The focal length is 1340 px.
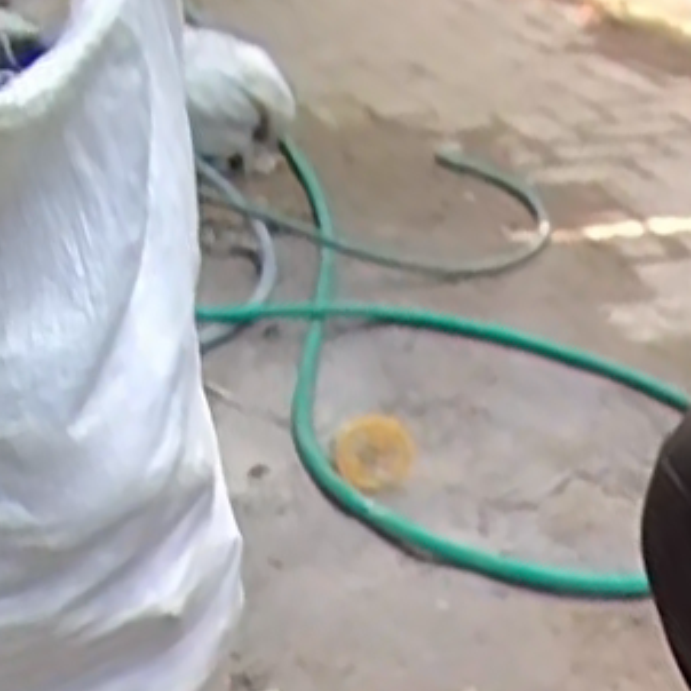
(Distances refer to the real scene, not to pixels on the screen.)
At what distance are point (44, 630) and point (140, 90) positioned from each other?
25.8 cm

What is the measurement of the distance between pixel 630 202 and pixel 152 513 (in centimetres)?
121.1

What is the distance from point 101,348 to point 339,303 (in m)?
0.91

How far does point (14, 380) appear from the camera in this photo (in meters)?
0.58

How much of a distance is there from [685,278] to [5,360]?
3.686 ft

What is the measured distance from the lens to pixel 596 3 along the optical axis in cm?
235.9

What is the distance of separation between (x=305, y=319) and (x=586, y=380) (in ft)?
1.07

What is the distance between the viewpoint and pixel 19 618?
2.040ft

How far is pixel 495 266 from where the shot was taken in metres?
1.61

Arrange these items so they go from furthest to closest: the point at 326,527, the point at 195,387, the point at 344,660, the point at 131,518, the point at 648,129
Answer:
the point at 648,129
the point at 326,527
the point at 344,660
the point at 195,387
the point at 131,518

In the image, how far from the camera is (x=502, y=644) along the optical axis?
1.01 meters

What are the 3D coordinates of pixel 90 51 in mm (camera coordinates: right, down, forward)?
(-103, -118, 544)

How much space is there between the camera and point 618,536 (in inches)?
44.43

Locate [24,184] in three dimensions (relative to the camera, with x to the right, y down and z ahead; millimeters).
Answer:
(-133, -67, 556)

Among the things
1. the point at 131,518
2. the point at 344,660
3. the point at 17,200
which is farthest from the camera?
the point at 344,660

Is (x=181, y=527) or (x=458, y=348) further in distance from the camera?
(x=458, y=348)

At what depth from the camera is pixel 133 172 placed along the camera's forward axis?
0.60 m

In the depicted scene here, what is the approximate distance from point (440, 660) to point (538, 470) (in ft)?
0.93

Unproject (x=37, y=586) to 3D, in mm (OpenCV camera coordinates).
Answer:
(-144, 113, 615)

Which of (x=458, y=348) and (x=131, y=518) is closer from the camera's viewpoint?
(x=131, y=518)

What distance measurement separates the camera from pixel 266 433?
130.9 cm

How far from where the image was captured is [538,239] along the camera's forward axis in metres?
1.64

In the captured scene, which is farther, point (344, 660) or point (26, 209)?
point (344, 660)
